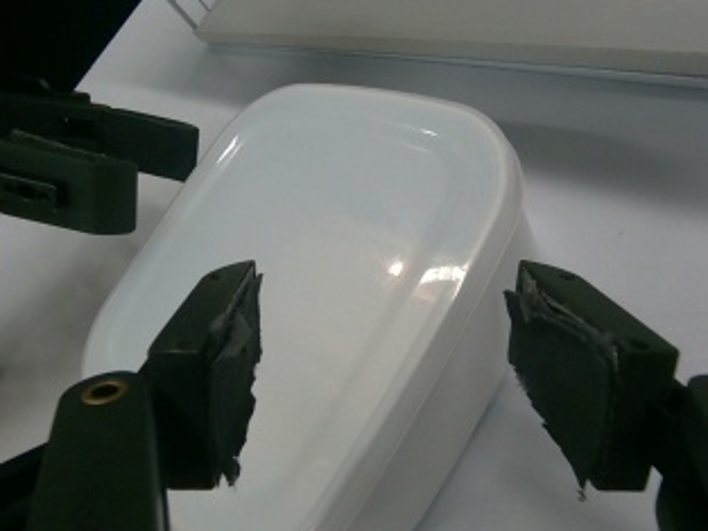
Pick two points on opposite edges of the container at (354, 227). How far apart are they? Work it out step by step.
Physical span: about 12.2 cm
Opposite edges: (163, 219), (476, 422)
Span in pixels = sqrt((476 - 163)^2 + (422 - 219)^2) = 373 px
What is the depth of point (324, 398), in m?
0.108
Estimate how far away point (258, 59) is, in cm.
30.9
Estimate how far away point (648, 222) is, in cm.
15.1
